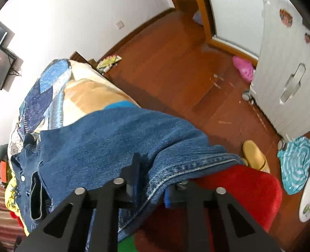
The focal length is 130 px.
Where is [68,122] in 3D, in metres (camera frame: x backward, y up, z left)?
(-0.194, 0.007, 0.162)

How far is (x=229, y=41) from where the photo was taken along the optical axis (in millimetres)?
626

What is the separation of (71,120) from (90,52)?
4.728 ft

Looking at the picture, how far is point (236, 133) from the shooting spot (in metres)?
0.577

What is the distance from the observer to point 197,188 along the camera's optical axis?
0.228 feet

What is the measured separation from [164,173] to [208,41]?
1.053 metres

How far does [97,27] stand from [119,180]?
1608 millimetres

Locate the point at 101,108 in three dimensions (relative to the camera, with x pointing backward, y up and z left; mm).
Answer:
(-205, 31, 94)

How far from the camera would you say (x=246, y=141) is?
53.2cm

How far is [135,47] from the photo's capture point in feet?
3.884

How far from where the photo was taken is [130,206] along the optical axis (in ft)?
0.207

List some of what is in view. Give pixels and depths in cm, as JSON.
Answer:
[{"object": "pink clog", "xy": [243, 69], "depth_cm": 59.3}]

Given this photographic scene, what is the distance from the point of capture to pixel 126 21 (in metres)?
1.141

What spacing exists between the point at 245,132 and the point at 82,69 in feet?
2.791

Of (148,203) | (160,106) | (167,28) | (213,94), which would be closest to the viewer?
(148,203)

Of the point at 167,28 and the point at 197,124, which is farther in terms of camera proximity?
the point at 167,28

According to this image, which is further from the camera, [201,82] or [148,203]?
[201,82]

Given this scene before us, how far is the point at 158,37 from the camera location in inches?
43.57
